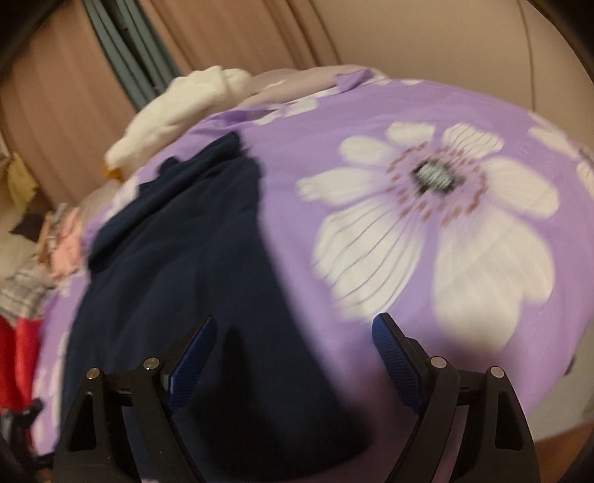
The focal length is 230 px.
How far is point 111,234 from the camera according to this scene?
30.0 cm

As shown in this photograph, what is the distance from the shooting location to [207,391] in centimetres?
11.2

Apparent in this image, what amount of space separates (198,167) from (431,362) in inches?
13.39

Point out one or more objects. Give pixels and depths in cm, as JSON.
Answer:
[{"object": "bedspread", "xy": [464, 112], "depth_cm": 19.8}]

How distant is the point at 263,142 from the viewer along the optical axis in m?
0.37

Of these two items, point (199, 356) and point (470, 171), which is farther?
point (470, 171)

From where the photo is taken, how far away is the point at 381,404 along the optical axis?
3.20 inches

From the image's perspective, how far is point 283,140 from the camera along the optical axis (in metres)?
0.34

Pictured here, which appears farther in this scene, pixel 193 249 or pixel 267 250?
pixel 193 249

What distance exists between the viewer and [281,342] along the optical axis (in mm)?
120

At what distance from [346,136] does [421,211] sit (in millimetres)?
166

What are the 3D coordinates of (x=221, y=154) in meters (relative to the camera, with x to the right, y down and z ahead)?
(-0.106, -0.146, 0.304)

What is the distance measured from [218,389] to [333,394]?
2.58 inches

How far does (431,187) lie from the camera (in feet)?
0.48

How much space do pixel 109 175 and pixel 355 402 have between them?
92.8cm

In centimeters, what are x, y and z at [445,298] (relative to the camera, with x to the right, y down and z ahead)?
(7.6, 2.2, 9.7)

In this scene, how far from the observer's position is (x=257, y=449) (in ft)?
0.27

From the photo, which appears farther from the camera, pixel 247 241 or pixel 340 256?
pixel 247 241
